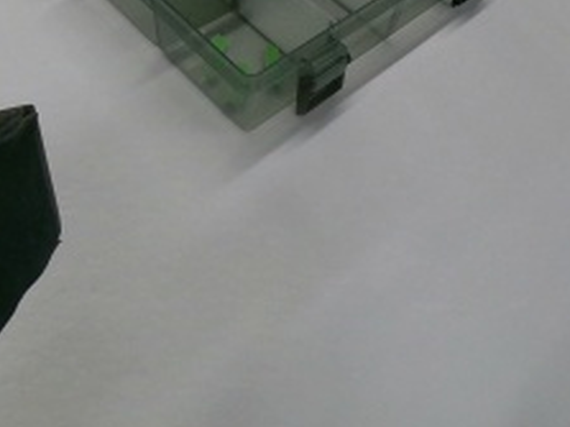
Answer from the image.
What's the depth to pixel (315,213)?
About 23.1 centimetres

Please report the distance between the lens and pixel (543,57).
About 28.6 centimetres

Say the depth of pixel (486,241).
About 23.3 centimetres

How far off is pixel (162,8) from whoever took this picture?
About 22.8 centimetres

